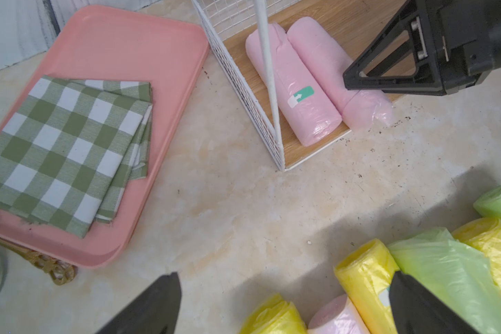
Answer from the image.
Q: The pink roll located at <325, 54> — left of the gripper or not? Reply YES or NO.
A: NO
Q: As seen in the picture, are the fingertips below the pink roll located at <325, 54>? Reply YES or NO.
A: YES
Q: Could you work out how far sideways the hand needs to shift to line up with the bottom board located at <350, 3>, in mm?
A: Right: 103mm
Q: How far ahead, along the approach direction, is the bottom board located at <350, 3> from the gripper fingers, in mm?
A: 317mm
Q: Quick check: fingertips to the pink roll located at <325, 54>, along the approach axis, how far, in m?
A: 0.203m
